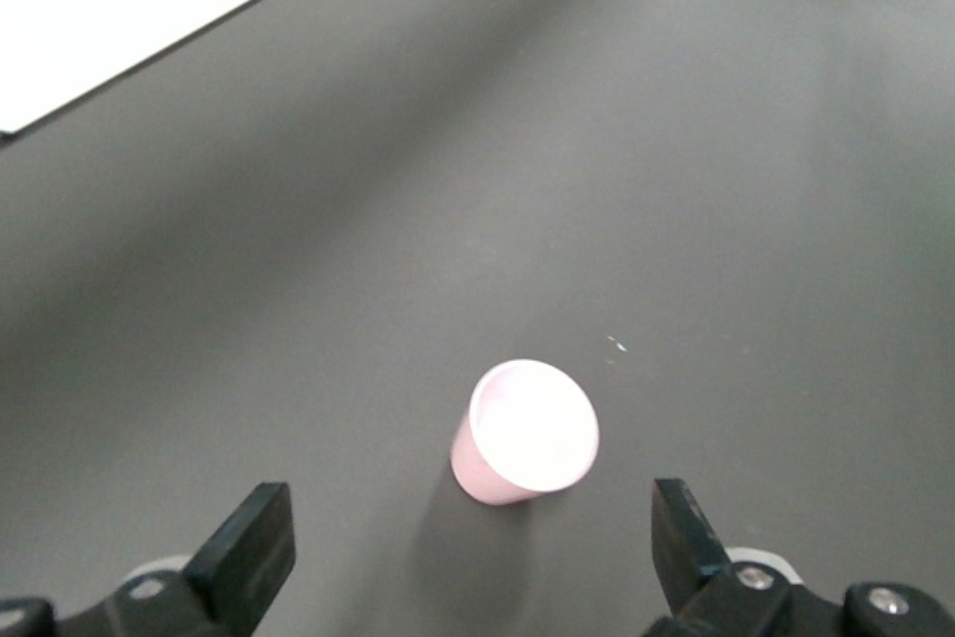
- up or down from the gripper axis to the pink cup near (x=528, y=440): down
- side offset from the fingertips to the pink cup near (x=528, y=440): 2 cm right
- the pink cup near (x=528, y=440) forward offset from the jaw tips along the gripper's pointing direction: 20 cm
